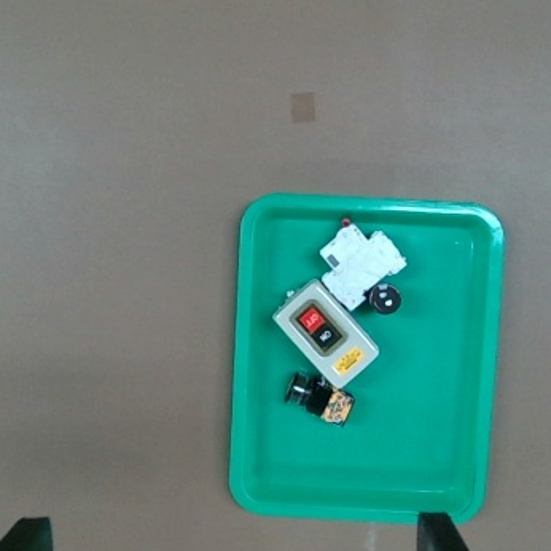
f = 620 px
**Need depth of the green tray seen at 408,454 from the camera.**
0.653 metres

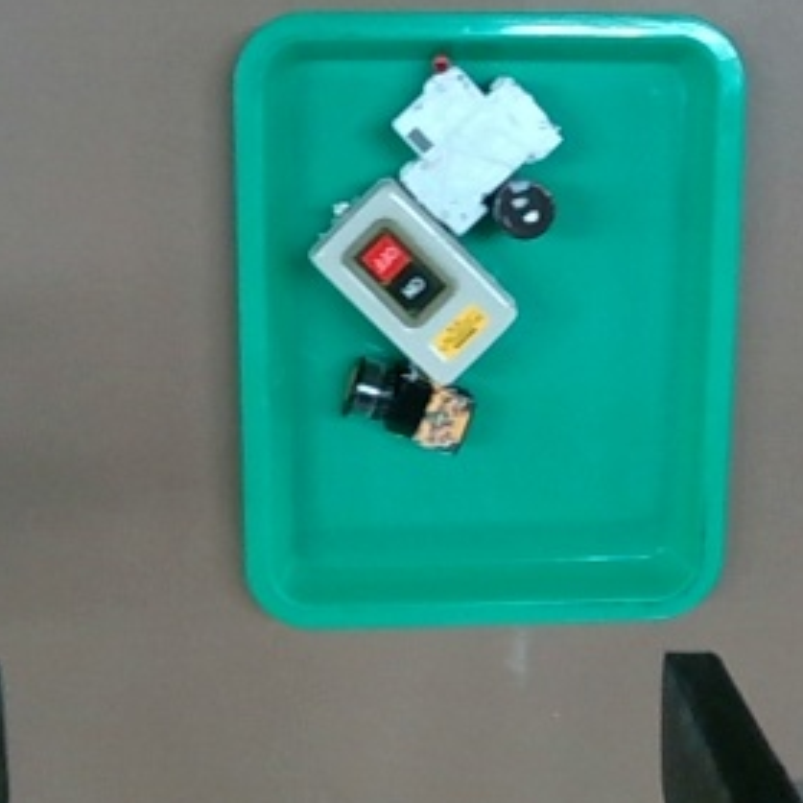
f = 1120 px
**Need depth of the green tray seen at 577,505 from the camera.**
0.633 metres

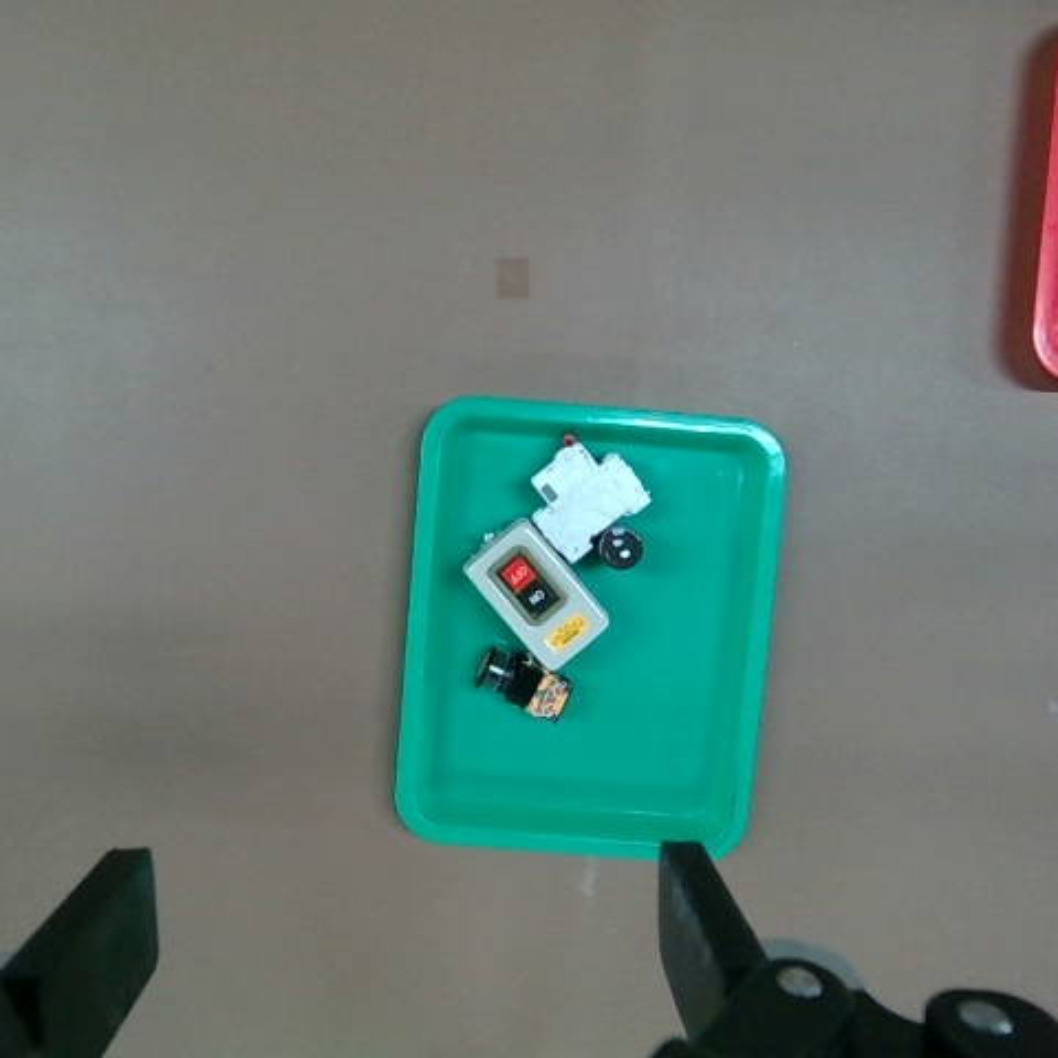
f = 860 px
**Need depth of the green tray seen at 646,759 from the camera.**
0.654 metres

